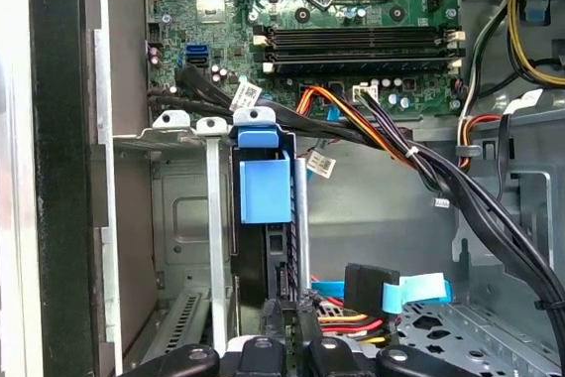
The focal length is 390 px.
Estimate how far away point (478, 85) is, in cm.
30.6
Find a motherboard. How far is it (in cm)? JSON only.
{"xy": [279, 5], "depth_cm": 30.4}
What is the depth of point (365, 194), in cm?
32.5
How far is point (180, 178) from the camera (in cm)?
31.4
